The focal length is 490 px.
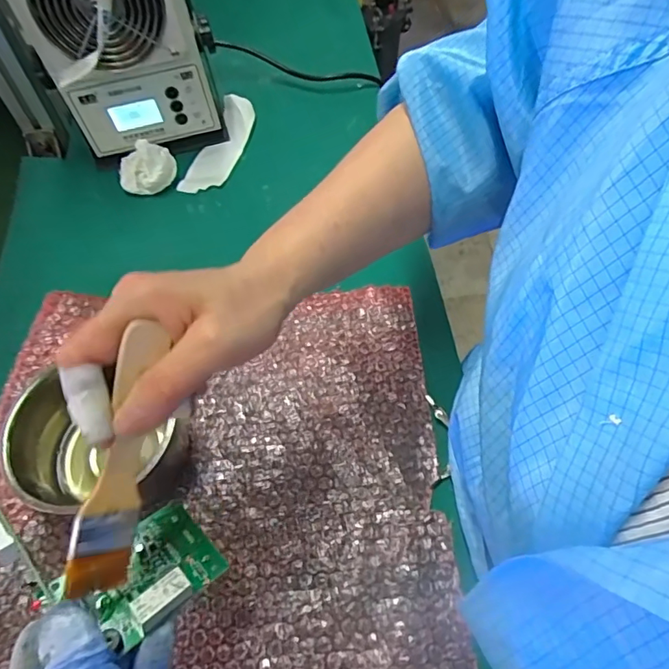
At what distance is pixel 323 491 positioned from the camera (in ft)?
1.268

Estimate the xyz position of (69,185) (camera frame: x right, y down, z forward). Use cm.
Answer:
(-31.8, -17.8, 59.2)

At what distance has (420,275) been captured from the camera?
18.99 inches

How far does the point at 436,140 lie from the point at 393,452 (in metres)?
0.236

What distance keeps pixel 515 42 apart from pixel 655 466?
0.699 feet

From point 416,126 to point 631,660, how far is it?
269 millimetres

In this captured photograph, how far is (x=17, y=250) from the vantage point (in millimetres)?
559

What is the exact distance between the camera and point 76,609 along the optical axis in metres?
0.219

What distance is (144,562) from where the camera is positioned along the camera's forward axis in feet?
0.907

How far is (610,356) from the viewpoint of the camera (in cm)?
16.3

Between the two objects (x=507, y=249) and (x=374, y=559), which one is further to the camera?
(x=374, y=559)

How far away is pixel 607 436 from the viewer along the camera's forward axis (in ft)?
0.531

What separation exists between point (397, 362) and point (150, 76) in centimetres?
39.9

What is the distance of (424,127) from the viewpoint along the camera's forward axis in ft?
0.962

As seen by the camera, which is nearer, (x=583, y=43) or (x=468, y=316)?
(x=583, y=43)

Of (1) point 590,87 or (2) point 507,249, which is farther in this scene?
(2) point 507,249

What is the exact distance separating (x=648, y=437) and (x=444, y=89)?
8.89 inches

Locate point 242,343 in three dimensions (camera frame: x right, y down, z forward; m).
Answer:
(-0.043, 0.004, 0.231)

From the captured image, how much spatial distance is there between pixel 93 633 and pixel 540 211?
27.5 centimetres

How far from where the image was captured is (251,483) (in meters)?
0.395

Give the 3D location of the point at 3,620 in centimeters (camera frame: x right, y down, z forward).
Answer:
(-23.4, 20.2, 35.0)

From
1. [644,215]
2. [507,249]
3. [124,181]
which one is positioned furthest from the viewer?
[124,181]

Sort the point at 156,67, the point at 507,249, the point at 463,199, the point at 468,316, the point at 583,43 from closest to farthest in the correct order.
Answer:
the point at 583,43, the point at 507,249, the point at 463,199, the point at 156,67, the point at 468,316
